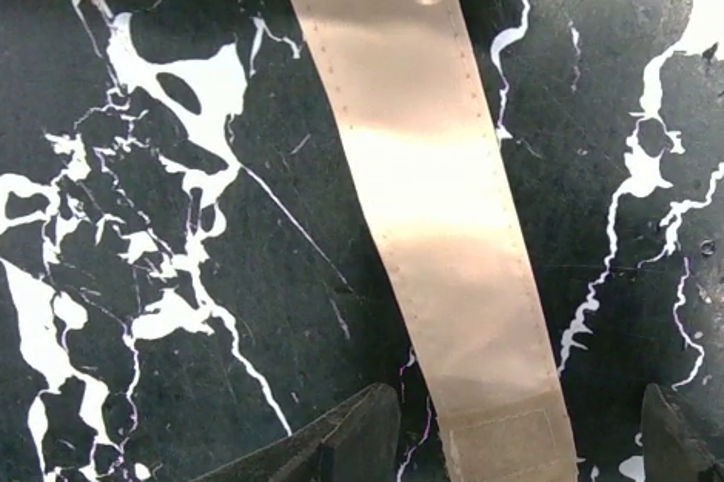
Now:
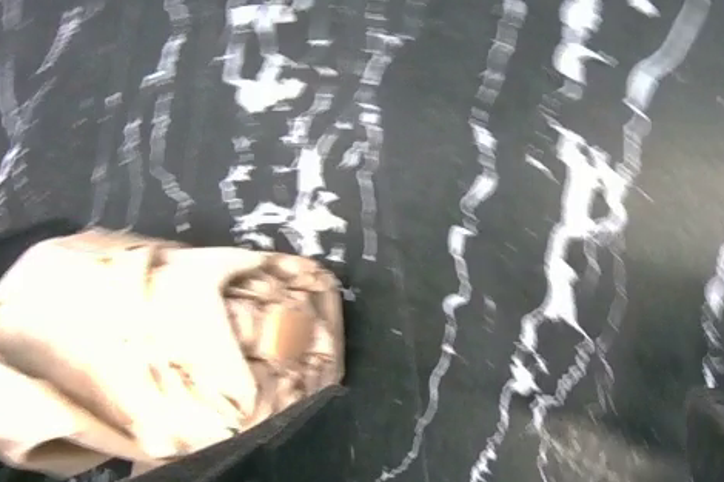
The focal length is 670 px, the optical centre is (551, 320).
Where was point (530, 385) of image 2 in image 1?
[656, 183]
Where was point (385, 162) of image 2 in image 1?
out of view
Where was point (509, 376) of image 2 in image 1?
[617, 171]
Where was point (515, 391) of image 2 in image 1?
[629, 197]
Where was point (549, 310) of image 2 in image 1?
[688, 40]
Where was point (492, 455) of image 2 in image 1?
[593, 306]
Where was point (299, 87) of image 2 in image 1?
out of view
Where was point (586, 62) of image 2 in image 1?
out of view
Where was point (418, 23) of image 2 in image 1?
out of view
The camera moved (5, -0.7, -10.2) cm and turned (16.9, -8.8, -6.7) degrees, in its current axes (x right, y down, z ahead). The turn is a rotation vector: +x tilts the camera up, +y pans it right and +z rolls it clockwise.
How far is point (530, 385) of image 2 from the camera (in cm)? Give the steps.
Same point in image 1: (656, 183)
Lens distortion: small
Without the rotation = (656, 183) rotated by (-16.9, 8.8, 6.7) degrees = (767, 401)
Disparity in x = 767 - 530 = 237 px
Pixels from centre = 767 - 551 = 216 px
Depth = (focal length · move right - pixels from centre · move ahead) / disparity = (670 · 5 - 216 · (-10.2)) / 237 = (3350 - (-2203.2)) / 237 = 5553.2 / 237 = 23.4 cm
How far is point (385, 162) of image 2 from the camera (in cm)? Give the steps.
Same point in image 1: out of view, so can't triangulate
Estimated depth ≈ 24.0 cm
